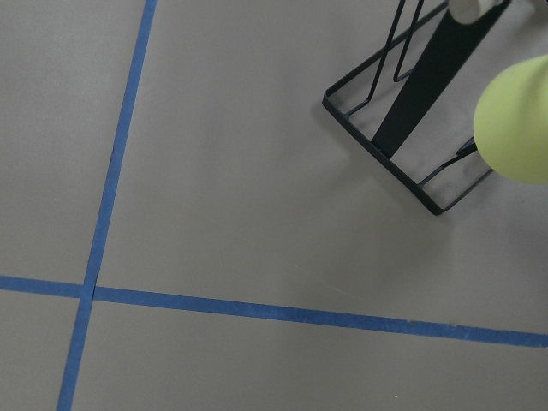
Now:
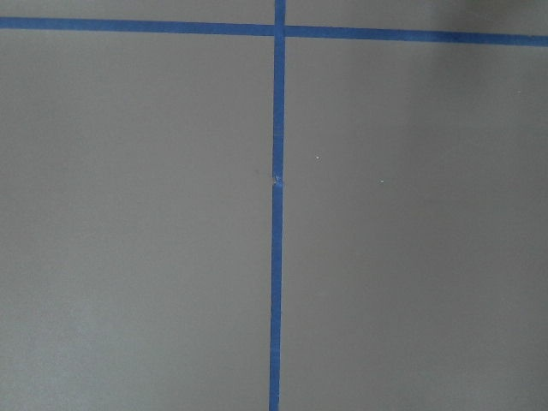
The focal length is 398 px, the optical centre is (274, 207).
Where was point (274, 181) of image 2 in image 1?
out of view
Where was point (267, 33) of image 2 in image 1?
[72, 294]
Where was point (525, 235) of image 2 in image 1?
out of view
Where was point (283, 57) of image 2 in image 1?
[86, 326]
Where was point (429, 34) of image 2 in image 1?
[276, 310]
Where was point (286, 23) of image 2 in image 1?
[97, 284]
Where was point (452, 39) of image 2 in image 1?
[306, 319]
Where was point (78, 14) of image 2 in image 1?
out of view
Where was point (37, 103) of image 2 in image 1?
out of view
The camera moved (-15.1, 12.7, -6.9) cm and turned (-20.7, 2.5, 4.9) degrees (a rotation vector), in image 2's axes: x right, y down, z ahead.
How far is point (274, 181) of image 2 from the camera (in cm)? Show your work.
Match in image 1: out of view, so can't triangulate
Depth by eye ≈ 37.3 cm
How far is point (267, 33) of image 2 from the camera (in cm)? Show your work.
Match in image 1: (72, 294)
Lens distortion: small
Without the rotation = (72, 294) rotated by (20.7, -2.5, -4.9) degrees = (56, 167)
Parallax in x = 56 - 267 = -211 px
Pixels from centre = 56 - 274 = -218 px
Depth = (focal length × move right - pixels from centre × move ahead) / parallax = (398 × (-15.1) - (-218) × (-6.9)) / (-211) = (-6009.8 - 1504.2) / (-211) = -7514 / (-211) = 35.6 cm
